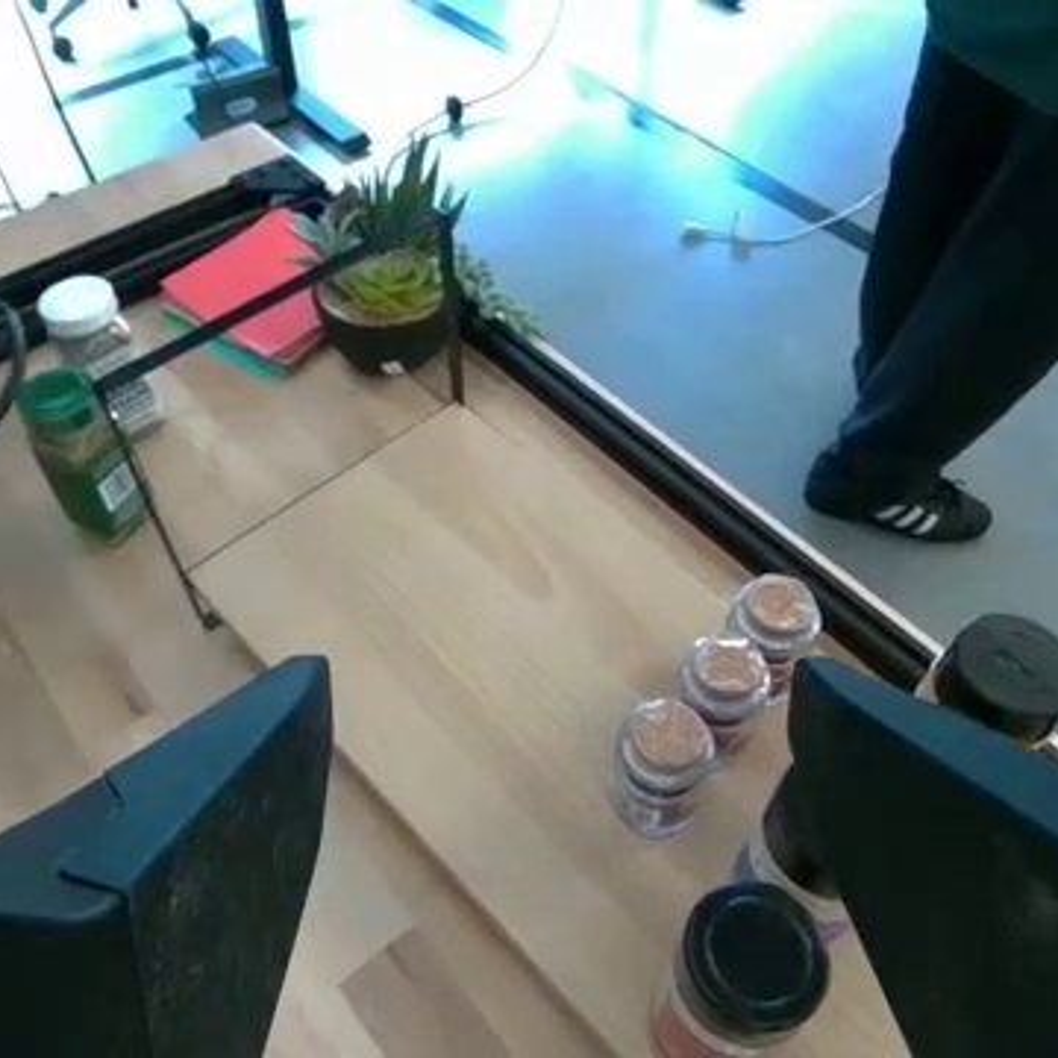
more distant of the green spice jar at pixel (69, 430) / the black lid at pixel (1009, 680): green spice jar
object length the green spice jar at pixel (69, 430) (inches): 4
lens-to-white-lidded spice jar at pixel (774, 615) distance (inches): 17
